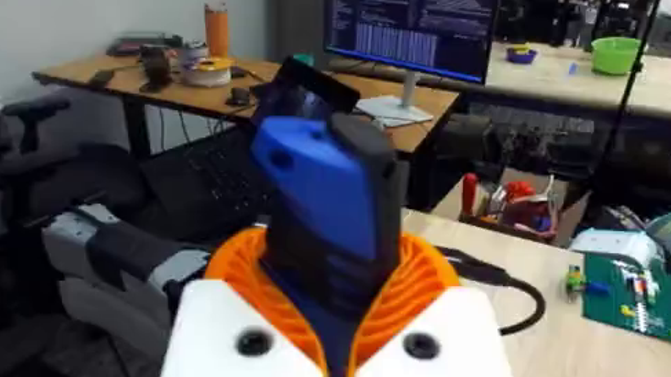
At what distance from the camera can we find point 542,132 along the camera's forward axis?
292.0 cm

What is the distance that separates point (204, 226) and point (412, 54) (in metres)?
0.920

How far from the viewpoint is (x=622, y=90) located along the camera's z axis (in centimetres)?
202.8

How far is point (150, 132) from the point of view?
2724 mm

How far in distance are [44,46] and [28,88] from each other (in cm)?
19.3

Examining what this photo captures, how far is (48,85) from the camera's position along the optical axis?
2.126 m

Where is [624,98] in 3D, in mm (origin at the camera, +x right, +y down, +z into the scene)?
(1043, -326, 1856)

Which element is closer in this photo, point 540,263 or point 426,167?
point 540,263

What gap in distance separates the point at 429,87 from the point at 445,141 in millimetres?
749

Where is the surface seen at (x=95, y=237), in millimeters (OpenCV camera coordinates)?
(-228, 47, 472)

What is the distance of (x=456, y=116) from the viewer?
2936 mm

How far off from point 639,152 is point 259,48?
7.610 ft

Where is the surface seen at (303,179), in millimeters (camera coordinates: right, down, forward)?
(-10, -3, 152)

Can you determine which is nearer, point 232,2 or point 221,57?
point 221,57

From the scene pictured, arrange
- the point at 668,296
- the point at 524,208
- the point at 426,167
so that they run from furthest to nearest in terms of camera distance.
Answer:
the point at 426,167, the point at 524,208, the point at 668,296

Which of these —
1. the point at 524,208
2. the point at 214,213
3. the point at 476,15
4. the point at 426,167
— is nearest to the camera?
the point at 214,213

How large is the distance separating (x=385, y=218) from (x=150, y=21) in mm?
2717

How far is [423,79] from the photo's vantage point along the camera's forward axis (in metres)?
2.075

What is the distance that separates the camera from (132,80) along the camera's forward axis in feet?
6.352

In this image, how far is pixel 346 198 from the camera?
151mm

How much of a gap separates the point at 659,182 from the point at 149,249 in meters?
2.193

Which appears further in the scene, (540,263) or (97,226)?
(540,263)

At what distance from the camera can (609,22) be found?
2.443 m
